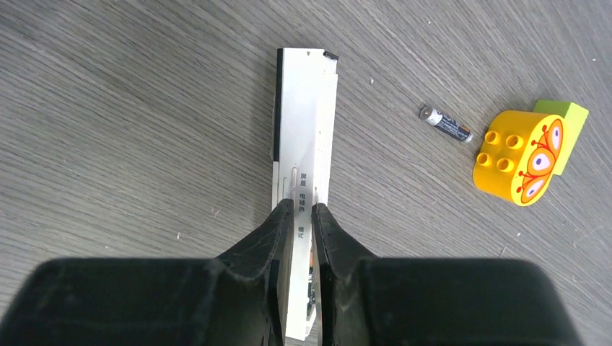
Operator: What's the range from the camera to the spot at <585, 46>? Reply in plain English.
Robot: Along the camera's viewing axis, the spot at <585, 46> is 23.9 cm out.
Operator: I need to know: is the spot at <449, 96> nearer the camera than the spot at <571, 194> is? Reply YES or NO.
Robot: YES
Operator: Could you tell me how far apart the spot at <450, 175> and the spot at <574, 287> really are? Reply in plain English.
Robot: The distance of the spot at <450, 175> from the spot at <574, 287> is about 25.6 cm.
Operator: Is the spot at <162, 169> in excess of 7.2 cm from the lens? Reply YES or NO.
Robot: YES
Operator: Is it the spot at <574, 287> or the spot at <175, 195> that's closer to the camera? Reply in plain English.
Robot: Comparing how far the spot at <574, 287> and the spot at <175, 195> are from the camera, the nearer is the spot at <175, 195>.
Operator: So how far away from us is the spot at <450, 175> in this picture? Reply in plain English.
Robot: As far as I can tell, the spot at <450, 175> is 22.4 cm from the camera.
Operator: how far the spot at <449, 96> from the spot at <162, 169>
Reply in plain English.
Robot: The straight-line distance between the spot at <449, 96> and the spot at <162, 169> is 17.9 cm.
